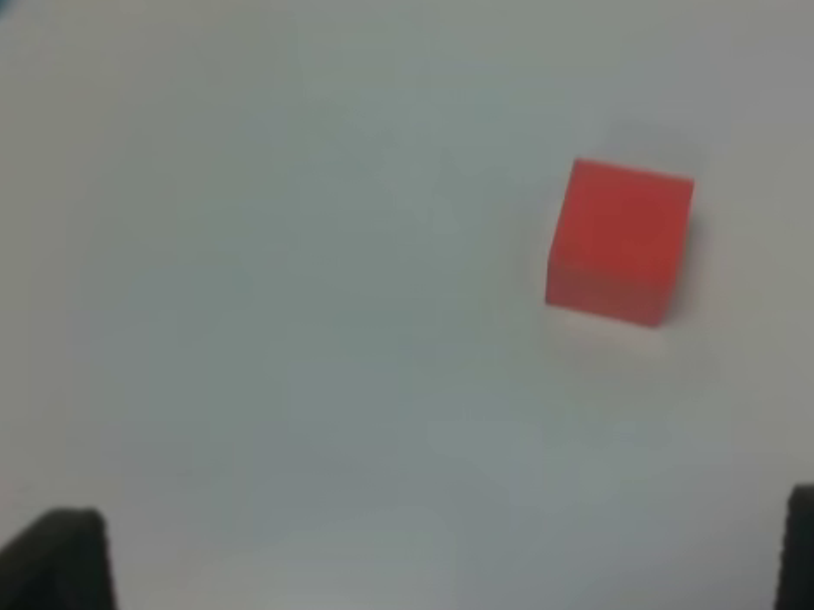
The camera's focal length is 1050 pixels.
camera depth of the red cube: 32.0 centimetres
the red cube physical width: 3.8 centimetres
